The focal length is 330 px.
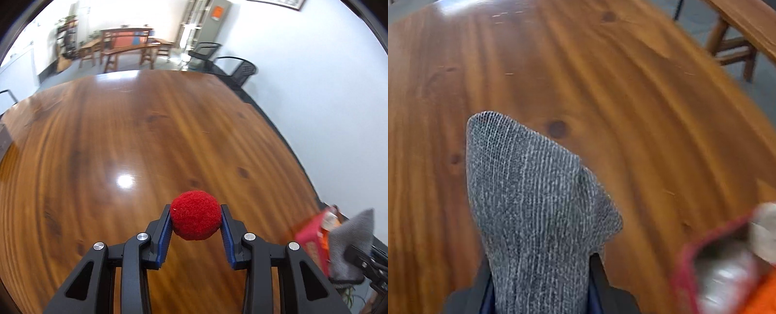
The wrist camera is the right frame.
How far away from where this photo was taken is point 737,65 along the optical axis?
4.676 feet

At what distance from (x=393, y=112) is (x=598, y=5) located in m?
0.342

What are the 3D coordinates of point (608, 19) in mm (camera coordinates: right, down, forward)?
(42, -199, 447)

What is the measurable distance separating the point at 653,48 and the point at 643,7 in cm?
10.9

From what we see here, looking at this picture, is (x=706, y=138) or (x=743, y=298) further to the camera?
(x=706, y=138)

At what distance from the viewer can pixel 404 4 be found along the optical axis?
2.447 meters

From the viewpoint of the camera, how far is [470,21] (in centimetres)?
51.1

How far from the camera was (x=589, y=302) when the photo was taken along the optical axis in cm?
8.3

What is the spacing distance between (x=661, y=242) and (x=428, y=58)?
431mm

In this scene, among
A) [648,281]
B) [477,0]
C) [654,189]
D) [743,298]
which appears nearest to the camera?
[743,298]

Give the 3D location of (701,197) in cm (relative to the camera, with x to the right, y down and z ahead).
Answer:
(10.3, 3.3, 26.8)

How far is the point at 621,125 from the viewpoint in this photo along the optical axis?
326 mm

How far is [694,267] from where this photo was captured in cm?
18.2

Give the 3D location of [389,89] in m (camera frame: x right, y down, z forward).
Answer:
(-0.289, -0.109, 0.434)

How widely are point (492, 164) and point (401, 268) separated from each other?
24.4 cm

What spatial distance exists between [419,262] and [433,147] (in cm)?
13.7

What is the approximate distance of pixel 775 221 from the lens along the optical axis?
17.5cm

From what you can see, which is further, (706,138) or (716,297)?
(706,138)

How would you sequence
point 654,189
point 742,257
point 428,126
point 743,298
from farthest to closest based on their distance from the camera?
point 428,126, point 654,189, point 742,257, point 743,298

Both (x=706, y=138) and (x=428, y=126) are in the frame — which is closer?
(x=706, y=138)

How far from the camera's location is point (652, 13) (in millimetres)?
445

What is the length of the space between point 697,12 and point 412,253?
74.65 inches

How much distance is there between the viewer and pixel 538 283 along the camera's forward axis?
78 millimetres
